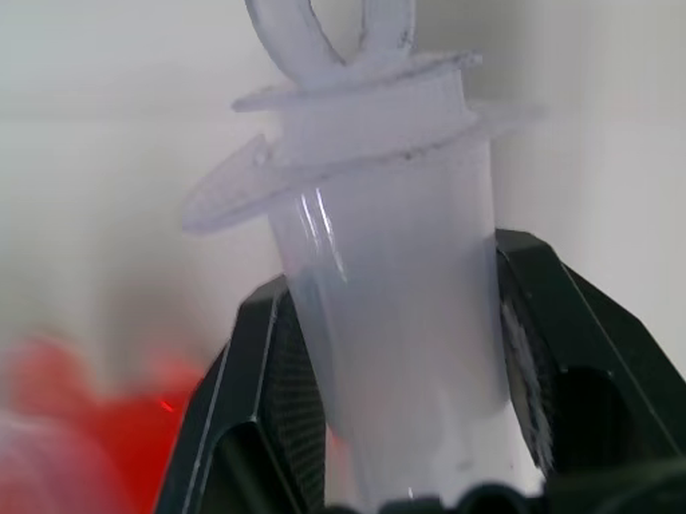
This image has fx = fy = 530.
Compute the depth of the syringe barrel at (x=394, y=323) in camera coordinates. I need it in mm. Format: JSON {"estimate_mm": 77}
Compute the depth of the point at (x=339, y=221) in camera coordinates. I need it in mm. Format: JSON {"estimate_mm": 72}
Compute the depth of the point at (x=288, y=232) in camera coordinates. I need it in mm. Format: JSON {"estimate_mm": 73}
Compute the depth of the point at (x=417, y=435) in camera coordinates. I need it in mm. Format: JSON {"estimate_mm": 84}
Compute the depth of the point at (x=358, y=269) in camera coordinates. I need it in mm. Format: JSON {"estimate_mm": 74}
